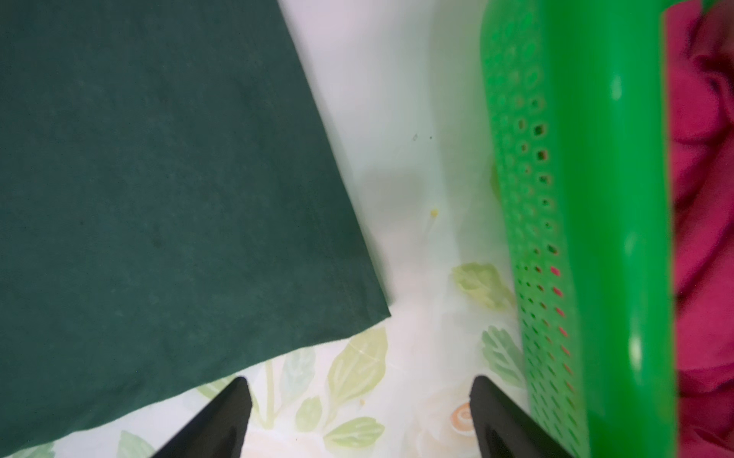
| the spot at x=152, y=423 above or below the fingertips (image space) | below |
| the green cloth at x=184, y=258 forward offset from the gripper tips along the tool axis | 5.7 centimeters |
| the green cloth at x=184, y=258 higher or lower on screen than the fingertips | higher |
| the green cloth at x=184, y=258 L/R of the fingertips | left |
